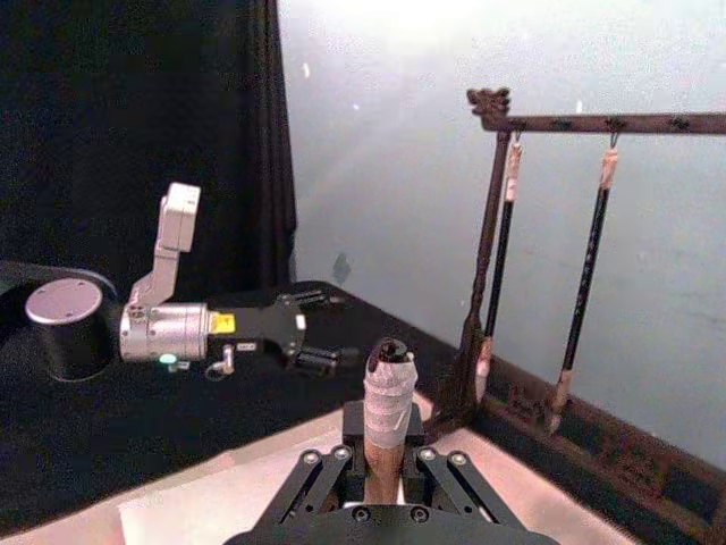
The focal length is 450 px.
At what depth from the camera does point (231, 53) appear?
38.41 inches

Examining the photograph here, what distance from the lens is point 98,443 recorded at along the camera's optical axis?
49.2 centimetres

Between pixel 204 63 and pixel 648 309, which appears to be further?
pixel 204 63

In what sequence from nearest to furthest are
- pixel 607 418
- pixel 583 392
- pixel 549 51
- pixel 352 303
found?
pixel 607 418 → pixel 549 51 → pixel 583 392 → pixel 352 303

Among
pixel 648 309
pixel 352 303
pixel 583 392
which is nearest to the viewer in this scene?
pixel 648 309

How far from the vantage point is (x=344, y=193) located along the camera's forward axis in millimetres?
914

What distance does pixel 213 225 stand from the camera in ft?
3.389

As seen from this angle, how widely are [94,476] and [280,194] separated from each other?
742 millimetres

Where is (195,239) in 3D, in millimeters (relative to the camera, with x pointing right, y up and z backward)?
(-377, 77, -1020)

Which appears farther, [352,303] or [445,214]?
[352,303]

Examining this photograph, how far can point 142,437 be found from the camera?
0.500 m

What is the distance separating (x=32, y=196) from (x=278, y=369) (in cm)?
62.6

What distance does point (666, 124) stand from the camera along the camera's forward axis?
29.9 cm

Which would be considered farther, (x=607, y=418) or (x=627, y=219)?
(x=627, y=219)

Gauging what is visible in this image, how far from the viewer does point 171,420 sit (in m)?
0.529

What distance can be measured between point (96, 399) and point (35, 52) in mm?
663

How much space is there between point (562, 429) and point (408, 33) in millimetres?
602

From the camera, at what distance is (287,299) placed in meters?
0.493

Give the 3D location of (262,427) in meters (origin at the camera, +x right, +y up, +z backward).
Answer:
(-0.114, -0.180, -0.517)

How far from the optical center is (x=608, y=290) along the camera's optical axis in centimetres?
51.4

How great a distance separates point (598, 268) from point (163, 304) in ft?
1.574

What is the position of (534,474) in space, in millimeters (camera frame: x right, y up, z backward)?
(175, -202, -445)

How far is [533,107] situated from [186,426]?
0.569 metres
